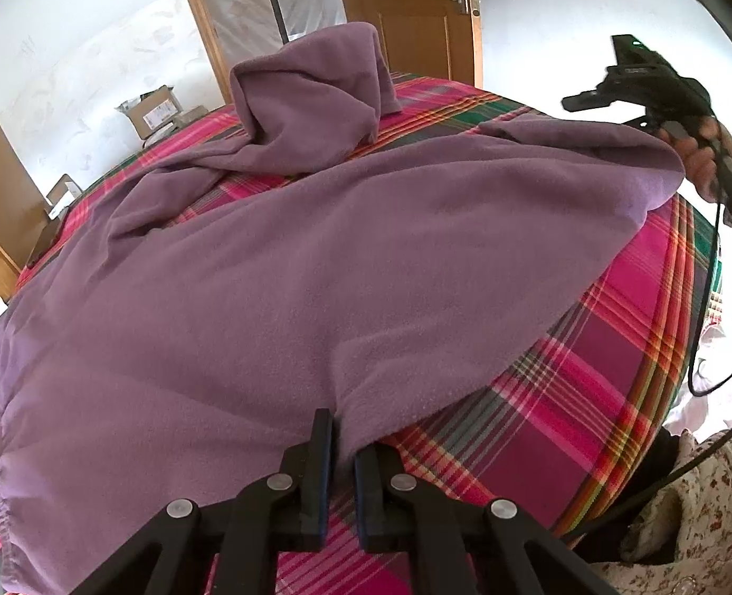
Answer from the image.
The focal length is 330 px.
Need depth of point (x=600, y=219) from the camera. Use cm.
17.4 centimetres.
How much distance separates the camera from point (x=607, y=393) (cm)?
11.7 centimetres.
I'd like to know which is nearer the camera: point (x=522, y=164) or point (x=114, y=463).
Point (x=114, y=463).
